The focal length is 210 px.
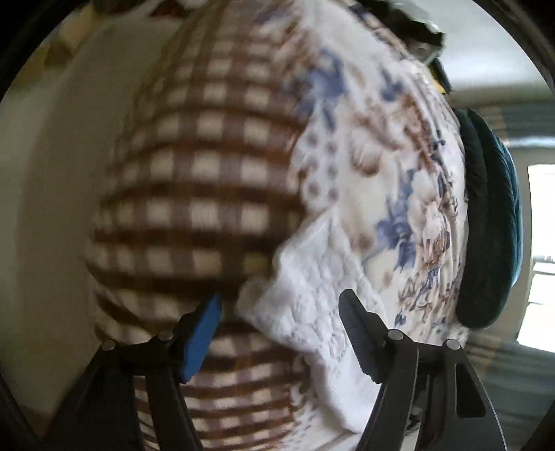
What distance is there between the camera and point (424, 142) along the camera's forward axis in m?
0.295

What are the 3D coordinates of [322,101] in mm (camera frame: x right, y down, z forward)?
(46, -138, 183)

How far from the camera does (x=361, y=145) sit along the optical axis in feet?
0.704

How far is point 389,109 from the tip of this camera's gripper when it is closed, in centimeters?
30.9

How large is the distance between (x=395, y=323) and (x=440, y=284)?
18.3 centimetres

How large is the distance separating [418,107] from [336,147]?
0.983 ft

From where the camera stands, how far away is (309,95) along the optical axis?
0.572ft

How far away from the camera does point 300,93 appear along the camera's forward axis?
16.9 cm

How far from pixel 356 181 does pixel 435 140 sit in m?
0.306

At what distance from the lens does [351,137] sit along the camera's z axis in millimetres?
205

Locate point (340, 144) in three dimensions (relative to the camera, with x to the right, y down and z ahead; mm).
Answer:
(65, -94, 197)

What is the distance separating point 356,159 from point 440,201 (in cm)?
25.3

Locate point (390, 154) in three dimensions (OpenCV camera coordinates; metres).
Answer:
(0.155, -0.111, 0.244)

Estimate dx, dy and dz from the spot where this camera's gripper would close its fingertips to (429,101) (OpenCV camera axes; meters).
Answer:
(0.367, -0.357, 0.197)

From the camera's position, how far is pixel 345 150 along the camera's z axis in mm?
201

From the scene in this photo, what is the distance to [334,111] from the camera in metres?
0.192

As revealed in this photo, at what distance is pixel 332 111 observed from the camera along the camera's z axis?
0.625 ft

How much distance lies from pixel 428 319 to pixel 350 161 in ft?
1.216

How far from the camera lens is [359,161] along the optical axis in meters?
0.212

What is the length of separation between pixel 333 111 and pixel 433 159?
0.272m
